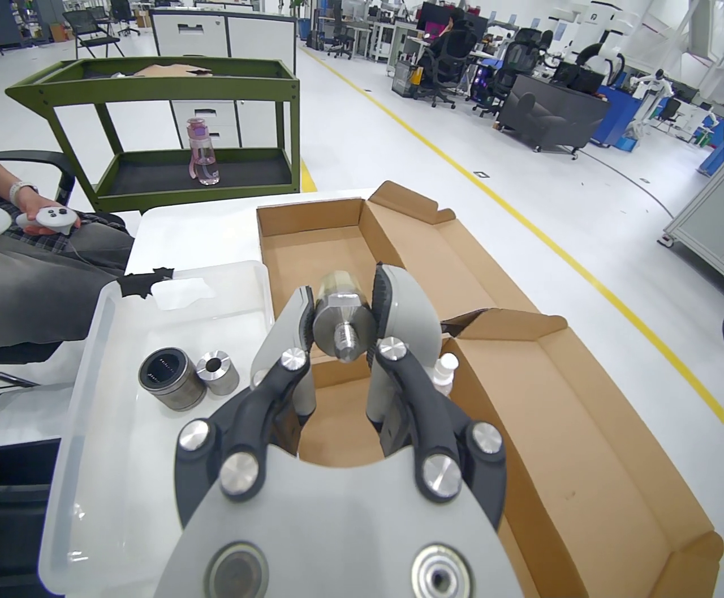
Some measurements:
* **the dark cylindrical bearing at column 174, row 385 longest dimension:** 3 in
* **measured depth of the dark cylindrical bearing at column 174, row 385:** 11 in
